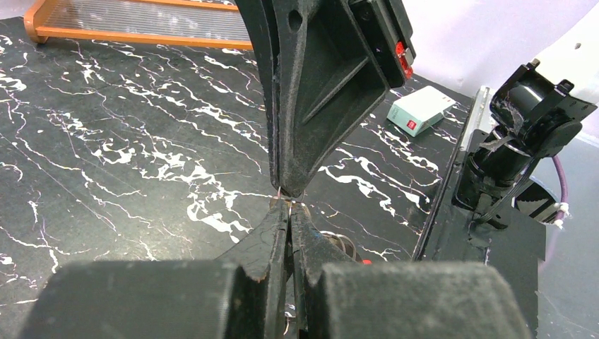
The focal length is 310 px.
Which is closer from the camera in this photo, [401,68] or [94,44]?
[401,68]

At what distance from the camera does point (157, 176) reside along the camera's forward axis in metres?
0.327

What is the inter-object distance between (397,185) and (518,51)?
0.433 metres

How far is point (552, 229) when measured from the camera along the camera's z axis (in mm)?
386

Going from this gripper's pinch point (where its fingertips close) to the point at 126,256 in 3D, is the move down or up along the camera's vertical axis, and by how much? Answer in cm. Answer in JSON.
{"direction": "down", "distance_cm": 5.5}

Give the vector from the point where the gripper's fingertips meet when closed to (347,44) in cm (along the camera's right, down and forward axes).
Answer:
(3.0, -8.2, 0.4)

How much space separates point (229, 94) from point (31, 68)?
267 mm

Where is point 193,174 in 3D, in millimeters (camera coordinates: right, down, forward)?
(-111, 3, 338)

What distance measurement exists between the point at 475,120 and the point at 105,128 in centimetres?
58.6

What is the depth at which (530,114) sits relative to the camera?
1.102 feet

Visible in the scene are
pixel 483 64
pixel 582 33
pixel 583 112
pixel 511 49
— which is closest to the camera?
pixel 582 33

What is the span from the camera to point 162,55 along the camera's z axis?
0.496 meters

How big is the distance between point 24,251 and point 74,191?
0.066 metres

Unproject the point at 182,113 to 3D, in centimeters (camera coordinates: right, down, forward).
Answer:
(-14.8, -7.9, 40.6)

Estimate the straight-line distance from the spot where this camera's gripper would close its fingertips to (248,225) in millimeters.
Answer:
166

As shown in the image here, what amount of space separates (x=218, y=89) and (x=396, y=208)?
0.306 metres

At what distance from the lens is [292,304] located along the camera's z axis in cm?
26.1

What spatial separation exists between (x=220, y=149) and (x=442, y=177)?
299mm

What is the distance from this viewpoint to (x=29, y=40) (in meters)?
0.457

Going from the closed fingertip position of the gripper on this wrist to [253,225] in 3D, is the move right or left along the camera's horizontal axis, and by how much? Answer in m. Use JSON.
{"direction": "left", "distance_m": 0.038}

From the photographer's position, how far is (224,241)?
289 millimetres

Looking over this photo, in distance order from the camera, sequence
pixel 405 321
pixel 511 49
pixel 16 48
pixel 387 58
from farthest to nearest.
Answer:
1. pixel 511 49
2. pixel 16 48
3. pixel 387 58
4. pixel 405 321

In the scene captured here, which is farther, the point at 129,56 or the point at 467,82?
the point at 467,82

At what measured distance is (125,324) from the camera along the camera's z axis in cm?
2.9

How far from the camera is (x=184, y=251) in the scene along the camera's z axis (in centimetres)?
27.5

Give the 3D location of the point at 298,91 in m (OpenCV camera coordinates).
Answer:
(0.002, -0.038, 0.145)

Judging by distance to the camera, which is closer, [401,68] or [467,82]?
[401,68]
